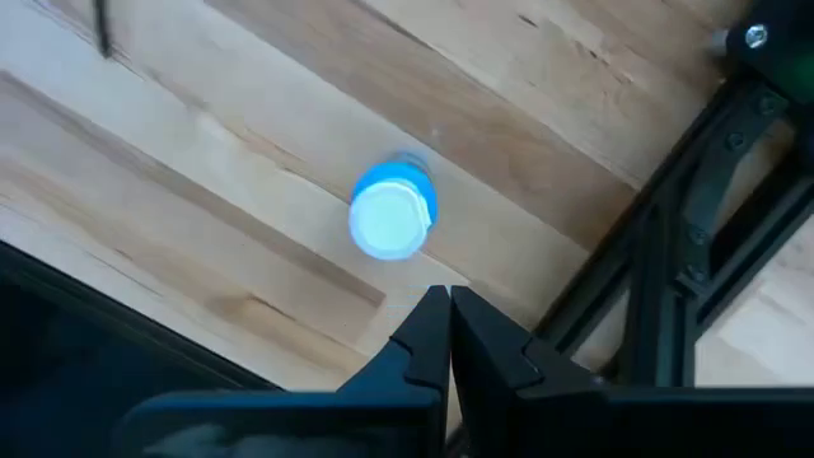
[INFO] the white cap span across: 3cm
